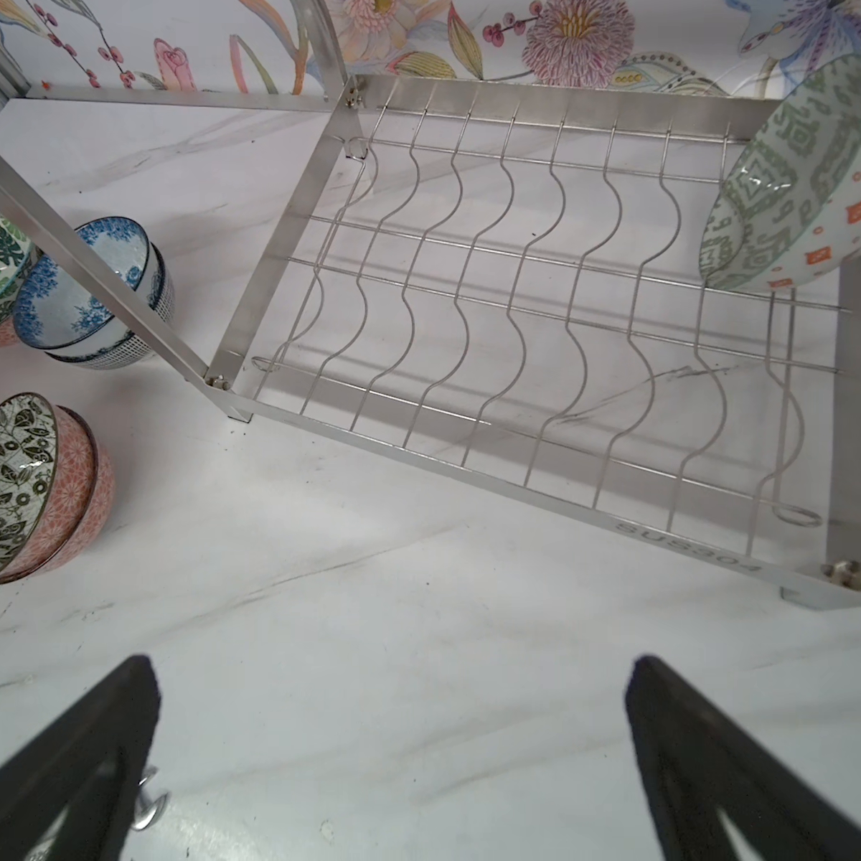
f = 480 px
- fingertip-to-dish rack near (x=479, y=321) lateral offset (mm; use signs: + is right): 65
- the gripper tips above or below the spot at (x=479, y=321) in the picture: below
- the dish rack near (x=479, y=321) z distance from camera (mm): 365
